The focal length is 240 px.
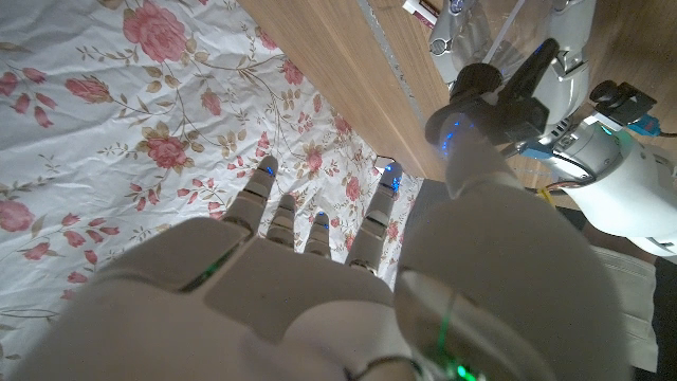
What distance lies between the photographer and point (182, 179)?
17.40 inches

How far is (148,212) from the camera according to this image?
0.416 meters

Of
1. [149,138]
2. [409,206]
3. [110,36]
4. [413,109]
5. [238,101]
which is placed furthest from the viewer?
[409,206]

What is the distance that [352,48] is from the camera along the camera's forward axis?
0.445 meters

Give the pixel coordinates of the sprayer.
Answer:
(497, 85)

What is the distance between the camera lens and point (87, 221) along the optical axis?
14.56 inches

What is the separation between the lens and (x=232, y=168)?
19.85 inches

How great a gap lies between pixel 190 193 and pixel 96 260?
16.4 cm

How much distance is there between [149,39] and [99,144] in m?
0.169

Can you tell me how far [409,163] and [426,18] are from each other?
0.578 metres

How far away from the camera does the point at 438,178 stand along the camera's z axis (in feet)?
2.937

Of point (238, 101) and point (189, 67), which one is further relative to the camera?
point (238, 101)

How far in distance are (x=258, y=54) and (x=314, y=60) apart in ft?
0.393

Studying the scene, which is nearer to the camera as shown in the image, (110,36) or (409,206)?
(110,36)

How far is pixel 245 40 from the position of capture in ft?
1.584

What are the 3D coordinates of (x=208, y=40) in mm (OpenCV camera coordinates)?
(-246, -269, 436)

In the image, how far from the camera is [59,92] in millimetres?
320

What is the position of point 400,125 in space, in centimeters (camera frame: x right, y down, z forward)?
(15.6, -18.2, 63.8)
